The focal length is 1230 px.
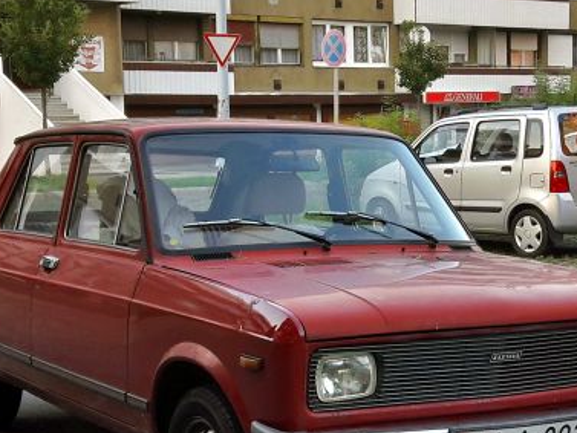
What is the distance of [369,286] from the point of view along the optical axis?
4580 mm

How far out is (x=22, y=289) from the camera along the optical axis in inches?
242

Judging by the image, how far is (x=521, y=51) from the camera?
53.3m

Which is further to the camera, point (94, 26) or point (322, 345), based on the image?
point (94, 26)

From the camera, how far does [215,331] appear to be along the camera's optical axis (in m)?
4.51

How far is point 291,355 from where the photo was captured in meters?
4.18

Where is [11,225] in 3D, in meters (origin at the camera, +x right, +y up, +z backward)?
(-1.49, -0.05, -6.69)

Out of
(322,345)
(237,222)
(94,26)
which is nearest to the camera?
(322,345)

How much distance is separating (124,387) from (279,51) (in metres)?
40.4

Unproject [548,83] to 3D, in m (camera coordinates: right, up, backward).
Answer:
(8.06, 4.12, -38.21)

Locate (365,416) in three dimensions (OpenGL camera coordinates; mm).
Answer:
(266, -698, -4281)

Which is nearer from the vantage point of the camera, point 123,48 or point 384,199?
point 384,199

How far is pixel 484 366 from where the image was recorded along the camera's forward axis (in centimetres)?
448

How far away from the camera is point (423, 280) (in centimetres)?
476

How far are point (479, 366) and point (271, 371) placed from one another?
80 centimetres

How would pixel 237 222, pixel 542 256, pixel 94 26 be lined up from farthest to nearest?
pixel 94 26
pixel 542 256
pixel 237 222

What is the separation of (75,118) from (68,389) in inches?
1271

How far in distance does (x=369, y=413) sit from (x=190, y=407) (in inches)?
29.9

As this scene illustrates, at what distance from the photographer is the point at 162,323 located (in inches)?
191

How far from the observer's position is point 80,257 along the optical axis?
5708 mm

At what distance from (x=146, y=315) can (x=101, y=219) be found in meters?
0.86

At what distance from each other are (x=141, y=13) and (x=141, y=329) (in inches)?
1455

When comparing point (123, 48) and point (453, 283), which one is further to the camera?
point (123, 48)
